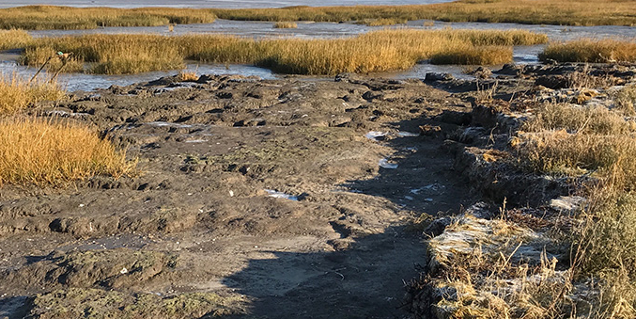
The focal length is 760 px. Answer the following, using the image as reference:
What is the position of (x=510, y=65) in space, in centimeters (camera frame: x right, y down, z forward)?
(546, -267, 2145)

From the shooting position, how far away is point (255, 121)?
12.5 metres

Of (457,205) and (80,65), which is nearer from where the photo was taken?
(457,205)

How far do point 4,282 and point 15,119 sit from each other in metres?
6.29

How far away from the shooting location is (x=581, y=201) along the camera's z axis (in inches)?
246

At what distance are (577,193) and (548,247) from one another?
1.76m

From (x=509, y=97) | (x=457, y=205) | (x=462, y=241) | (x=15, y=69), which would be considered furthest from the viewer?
(x=15, y=69)

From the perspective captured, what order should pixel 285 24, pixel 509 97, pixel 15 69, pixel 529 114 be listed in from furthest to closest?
pixel 285 24 > pixel 15 69 > pixel 509 97 > pixel 529 114

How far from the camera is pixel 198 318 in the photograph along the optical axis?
5.19 meters

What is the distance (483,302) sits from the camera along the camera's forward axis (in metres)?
4.17

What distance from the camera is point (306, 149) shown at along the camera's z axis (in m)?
10.4

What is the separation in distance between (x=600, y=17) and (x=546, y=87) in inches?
1292

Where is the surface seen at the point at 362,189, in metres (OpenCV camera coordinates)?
(0.50, 0.34, 8.69)

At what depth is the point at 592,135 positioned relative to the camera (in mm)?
8143

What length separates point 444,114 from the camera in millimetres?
13469

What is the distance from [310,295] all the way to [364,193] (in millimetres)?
3030

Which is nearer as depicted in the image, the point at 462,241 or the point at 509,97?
the point at 462,241

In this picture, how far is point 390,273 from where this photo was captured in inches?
239

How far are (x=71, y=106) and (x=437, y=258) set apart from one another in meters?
11.0

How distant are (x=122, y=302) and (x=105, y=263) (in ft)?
2.41

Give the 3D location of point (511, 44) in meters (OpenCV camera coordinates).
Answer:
(7.47, -4.43, 29.17)

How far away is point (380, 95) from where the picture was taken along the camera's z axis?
1615 cm

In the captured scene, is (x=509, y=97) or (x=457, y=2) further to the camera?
(x=457, y=2)
